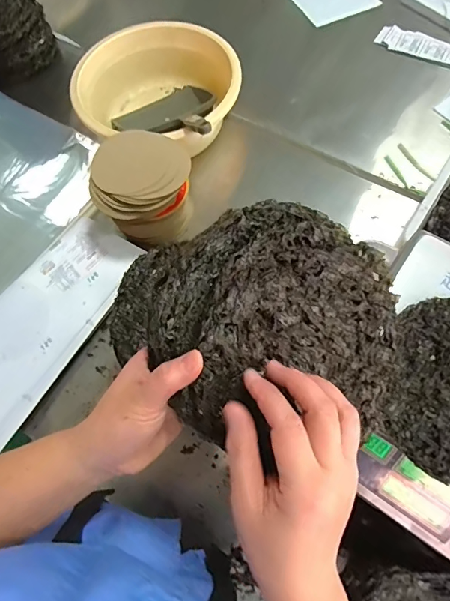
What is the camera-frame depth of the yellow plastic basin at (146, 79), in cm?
94.2
